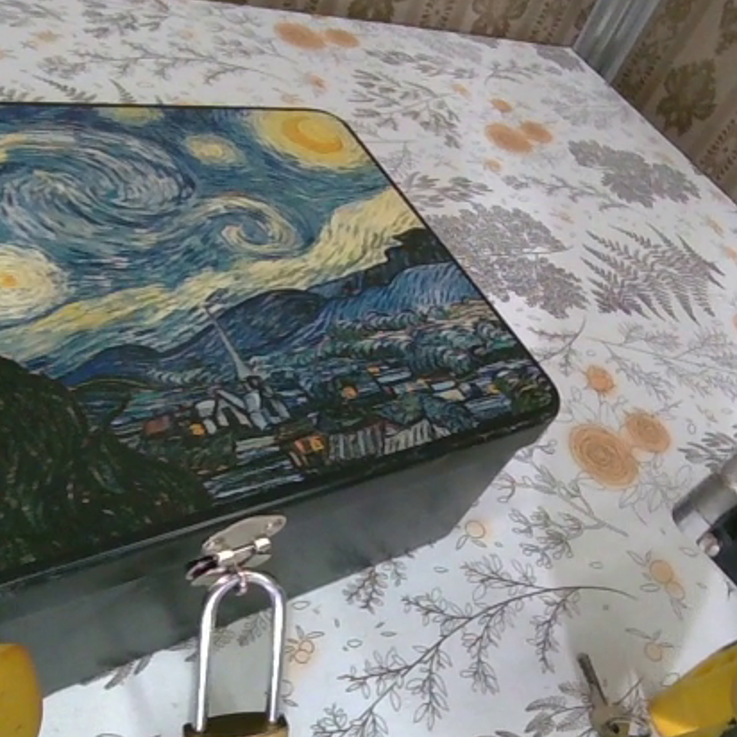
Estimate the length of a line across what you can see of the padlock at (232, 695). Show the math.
True size ≈ 2.5 cm
Endpoints: (194, 694), (280, 698)
Size in pixels = √((280 - 194)² + (698 - 694)²) = 86 px
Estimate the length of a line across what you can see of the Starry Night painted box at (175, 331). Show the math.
True size ≈ 19.6 cm
Endpoints: (175, 108), (175, 641)
Size in pixels = 641 - 108 = 533 px
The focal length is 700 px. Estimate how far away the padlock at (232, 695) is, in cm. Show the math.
Distance = focal length × true size / size in pixels = 700 × 2.5 / 86 = 20.3 cm
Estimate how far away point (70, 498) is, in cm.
15.9
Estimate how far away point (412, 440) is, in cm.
20.4
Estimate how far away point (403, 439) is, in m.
0.20
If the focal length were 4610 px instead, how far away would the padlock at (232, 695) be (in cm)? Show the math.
Distance = focal length × true size / size in pixels = 4610 × 2.5 / 86 = 134.0 cm
